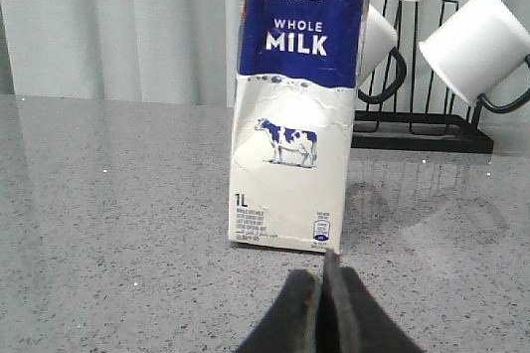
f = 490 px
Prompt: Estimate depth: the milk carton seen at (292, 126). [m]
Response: 0.289 m

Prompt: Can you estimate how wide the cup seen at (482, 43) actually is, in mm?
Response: 118 mm

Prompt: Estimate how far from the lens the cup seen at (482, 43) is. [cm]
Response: 48.8 cm

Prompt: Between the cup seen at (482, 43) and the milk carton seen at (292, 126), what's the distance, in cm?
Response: 28.7 cm

